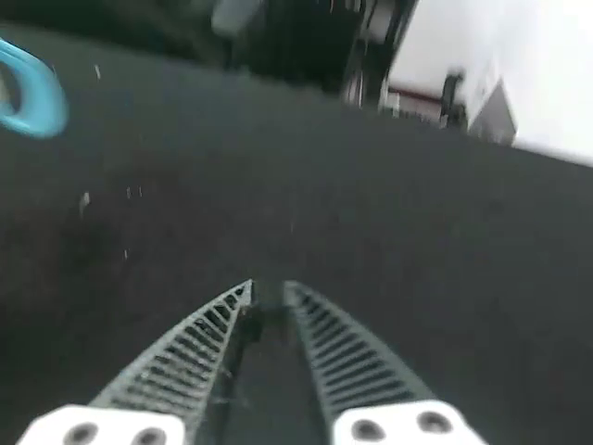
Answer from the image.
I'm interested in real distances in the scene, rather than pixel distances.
Between pixel (111, 251) and pixel (185, 415), the distance is 25.3 cm.
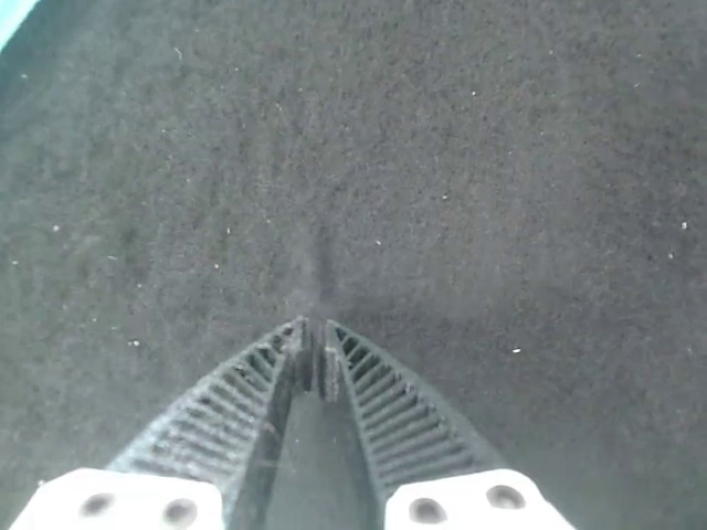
Between pixel (39, 240) and pixel (369, 71), the distance is 10.9 cm.
